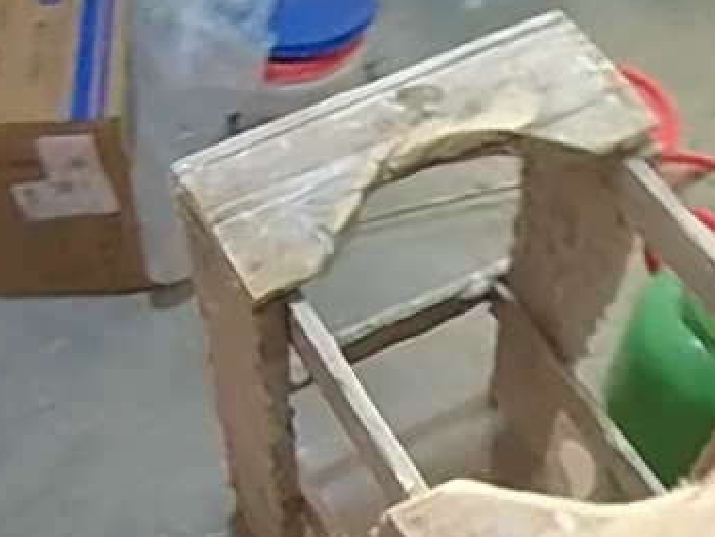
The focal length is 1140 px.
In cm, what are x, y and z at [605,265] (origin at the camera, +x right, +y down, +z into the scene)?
(27.1, -0.3, 124.6)

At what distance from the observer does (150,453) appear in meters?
1.642

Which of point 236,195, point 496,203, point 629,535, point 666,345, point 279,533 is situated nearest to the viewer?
point 629,535

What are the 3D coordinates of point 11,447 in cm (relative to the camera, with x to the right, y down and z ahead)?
(-49.9, 25.8, 164.8)

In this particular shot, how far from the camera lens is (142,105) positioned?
1.581 meters

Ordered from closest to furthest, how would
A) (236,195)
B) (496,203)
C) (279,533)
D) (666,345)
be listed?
(236,195) < (279,533) < (666,345) < (496,203)

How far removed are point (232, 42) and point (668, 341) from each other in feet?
2.412

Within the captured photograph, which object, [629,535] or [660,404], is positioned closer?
[629,535]

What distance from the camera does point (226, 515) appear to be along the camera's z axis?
1.600 m

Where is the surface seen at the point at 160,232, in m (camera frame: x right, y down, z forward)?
(-0.295, -0.054, 1.715)

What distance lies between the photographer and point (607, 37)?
85.33 inches

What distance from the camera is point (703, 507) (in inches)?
32.43

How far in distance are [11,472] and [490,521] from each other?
1.020 meters

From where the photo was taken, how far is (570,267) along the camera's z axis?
1.286 metres

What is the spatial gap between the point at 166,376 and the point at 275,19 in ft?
1.848

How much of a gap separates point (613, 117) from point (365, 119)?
22.8 centimetres

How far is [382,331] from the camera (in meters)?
1.463

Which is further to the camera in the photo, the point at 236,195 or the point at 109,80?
the point at 109,80

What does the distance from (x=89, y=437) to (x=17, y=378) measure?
15.2 cm

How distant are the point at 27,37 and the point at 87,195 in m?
0.236

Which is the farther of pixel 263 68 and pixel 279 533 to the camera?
pixel 263 68

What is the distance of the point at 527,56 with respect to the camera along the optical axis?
107.7cm

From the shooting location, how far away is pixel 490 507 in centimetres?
81.9
